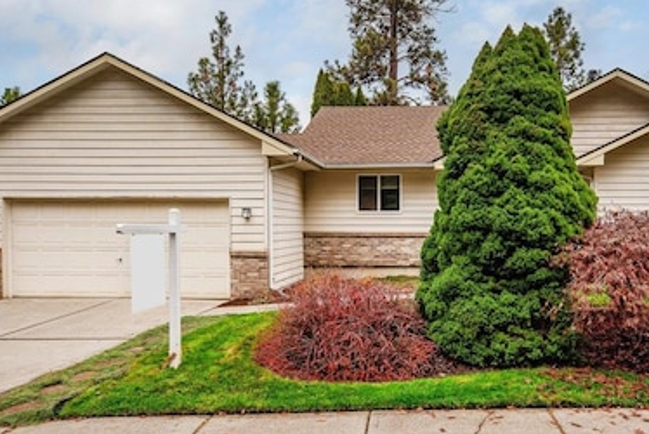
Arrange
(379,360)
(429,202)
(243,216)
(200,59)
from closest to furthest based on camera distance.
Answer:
(379,360) < (243,216) < (429,202) < (200,59)

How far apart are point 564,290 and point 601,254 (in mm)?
530

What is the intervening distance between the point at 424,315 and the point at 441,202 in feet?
4.51

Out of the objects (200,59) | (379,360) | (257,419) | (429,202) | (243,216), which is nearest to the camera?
(257,419)

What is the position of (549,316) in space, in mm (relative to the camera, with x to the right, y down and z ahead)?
(2344, 1040, 5294)

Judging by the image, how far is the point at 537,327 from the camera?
17.9 ft

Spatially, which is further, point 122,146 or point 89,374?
point 122,146

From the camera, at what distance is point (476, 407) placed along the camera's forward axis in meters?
4.50

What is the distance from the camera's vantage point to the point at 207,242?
38.0 feet

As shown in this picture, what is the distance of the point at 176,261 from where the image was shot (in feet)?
20.1

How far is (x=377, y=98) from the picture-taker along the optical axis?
2458 cm

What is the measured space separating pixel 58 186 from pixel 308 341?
8264 mm

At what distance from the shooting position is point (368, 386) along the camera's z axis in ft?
16.6

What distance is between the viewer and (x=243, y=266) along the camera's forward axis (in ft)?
37.0

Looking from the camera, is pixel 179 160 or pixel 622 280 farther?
pixel 179 160

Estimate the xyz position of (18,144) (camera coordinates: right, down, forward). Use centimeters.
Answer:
(-623, -148, 1208)

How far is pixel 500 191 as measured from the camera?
5726 millimetres

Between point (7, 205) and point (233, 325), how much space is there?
7100 millimetres

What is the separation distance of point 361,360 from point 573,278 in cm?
231

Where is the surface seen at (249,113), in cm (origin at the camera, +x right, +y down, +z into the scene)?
(-378, -538, 2889)

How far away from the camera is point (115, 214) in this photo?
39.0ft

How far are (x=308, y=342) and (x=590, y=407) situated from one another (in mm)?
2907

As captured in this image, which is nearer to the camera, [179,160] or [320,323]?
[320,323]
